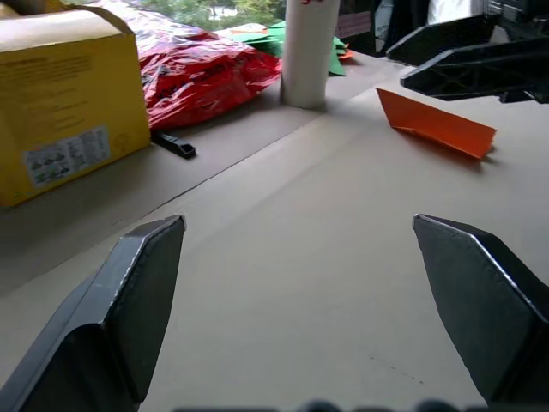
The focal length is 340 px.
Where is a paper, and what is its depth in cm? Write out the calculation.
Pixel: (410, 116)
Endpoints: (383, 106), (490, 145)
Span in pixels = √((490 - 383)² + (145 - 106)²) = 114 px
Physical span ≈ 12.5 cm
Depth = focal length · physical span / span in pixels = 340 · 12.5 / 114 = 37.3 cm
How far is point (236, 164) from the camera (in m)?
0.347
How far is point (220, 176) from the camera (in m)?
0.330
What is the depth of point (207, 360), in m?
0.186
